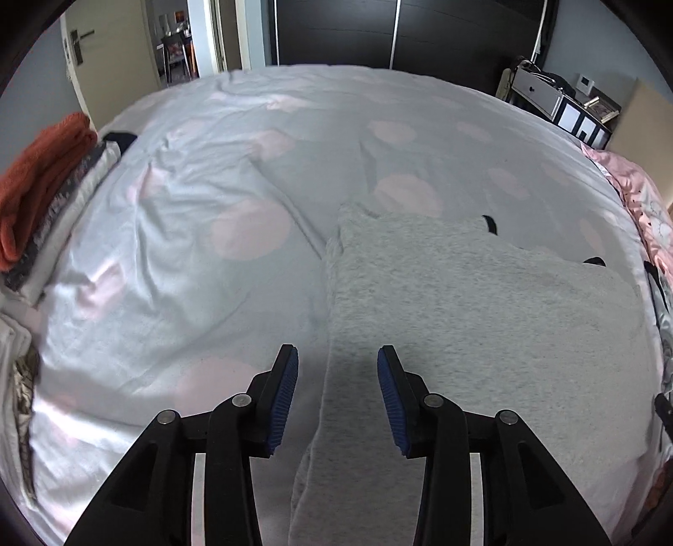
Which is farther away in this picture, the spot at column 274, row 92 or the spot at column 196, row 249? spot at column 274, row 92
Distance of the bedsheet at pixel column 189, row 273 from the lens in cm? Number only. 18.9
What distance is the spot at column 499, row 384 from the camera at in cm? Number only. 14.4
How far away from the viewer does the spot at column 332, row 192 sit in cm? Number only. 23.9
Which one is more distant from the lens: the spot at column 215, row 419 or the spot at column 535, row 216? spot at column 535, row 216
